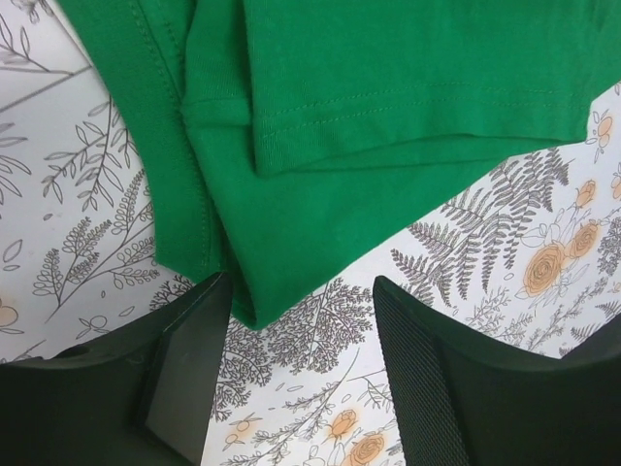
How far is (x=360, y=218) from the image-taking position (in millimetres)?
161

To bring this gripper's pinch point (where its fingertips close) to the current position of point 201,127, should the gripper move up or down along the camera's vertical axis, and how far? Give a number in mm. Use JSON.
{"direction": "up", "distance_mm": 55}

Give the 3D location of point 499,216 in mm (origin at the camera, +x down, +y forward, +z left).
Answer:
(-12, 224, -116)

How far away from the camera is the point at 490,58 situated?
0.162m

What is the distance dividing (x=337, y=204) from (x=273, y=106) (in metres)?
0.047

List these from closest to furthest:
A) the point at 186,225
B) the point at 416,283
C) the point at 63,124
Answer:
the point at 63,124
the point at 186,225
the point at 416,283

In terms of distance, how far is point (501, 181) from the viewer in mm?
213

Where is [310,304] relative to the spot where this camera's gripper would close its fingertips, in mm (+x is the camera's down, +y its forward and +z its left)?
(15, 39, -5)

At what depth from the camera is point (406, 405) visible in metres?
0.099

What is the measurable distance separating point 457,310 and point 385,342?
13.7 centimetres

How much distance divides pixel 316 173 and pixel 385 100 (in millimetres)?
38

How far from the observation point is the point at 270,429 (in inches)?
8.21

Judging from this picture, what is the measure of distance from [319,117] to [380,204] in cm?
4.8

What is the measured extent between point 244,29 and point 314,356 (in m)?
0.156

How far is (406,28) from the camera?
0.467 ft

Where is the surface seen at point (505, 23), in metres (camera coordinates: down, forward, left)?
(-0.091, 0.161, -0.086)

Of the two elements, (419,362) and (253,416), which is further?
(253,416)

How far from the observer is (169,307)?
0.349 feet

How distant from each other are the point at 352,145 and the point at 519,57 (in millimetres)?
91

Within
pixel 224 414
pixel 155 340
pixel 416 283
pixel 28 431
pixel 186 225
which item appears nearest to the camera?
pixel 28 431

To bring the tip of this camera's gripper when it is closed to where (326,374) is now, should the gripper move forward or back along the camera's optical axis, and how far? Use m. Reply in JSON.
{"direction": "forward", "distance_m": 0.062}

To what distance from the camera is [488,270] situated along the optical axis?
0.238 metres

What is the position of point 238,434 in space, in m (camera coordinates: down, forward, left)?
(0.105, 0.200, 0.034)

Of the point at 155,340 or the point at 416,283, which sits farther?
the point at 416,283

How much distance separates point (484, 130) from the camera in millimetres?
164

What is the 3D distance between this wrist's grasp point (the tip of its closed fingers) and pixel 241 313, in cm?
2.9

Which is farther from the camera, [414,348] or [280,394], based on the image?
[280,394]
